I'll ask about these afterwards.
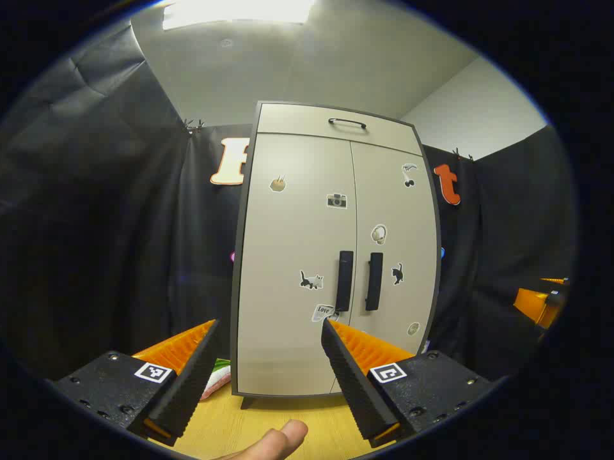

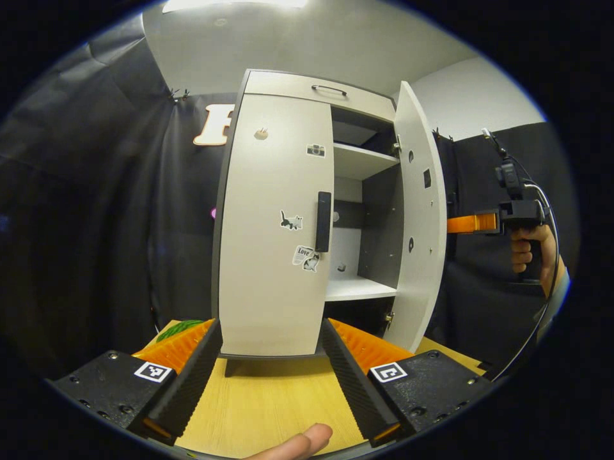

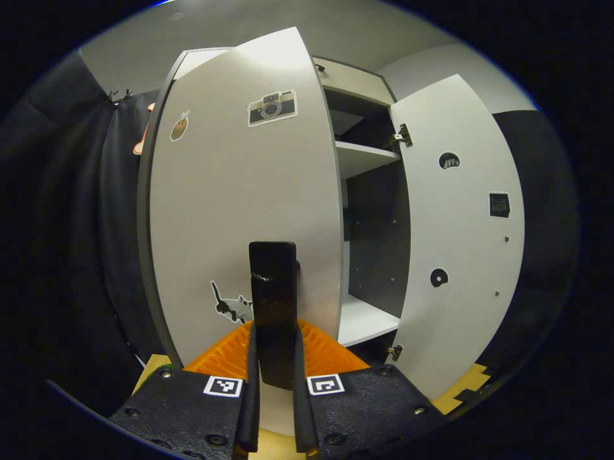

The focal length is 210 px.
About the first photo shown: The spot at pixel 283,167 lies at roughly 45.5 cm from the camera.
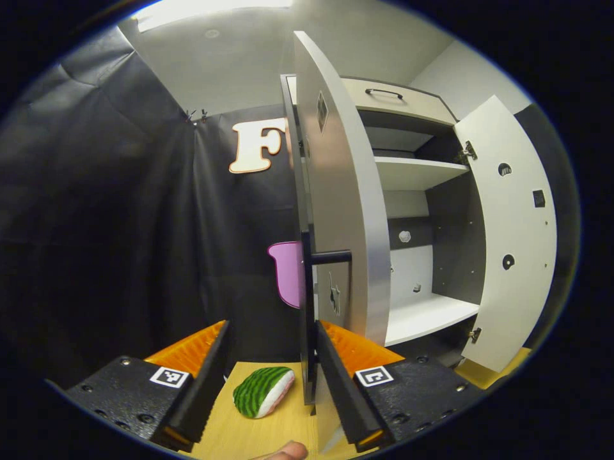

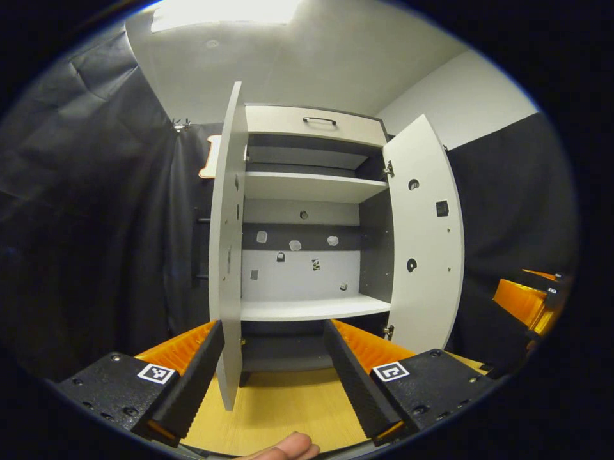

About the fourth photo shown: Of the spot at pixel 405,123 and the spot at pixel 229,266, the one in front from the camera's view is the spot at pixel 405,123.
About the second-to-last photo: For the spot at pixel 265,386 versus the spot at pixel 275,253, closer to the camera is the spot at pixel 265,386.
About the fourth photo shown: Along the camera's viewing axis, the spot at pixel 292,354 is 73.0 cm out.
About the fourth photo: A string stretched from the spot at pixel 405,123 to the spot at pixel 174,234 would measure 85.7 cm.
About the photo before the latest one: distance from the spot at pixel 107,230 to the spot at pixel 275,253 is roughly 56.3 cm
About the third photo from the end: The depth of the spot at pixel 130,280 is 50.5 cm.
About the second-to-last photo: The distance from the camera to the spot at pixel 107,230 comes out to 31.8 cm.
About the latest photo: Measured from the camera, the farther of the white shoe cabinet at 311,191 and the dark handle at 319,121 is the white shoe cabinet.
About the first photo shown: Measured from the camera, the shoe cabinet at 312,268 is 43.3 cm away.
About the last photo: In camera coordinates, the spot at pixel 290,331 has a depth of 80.4 cm.
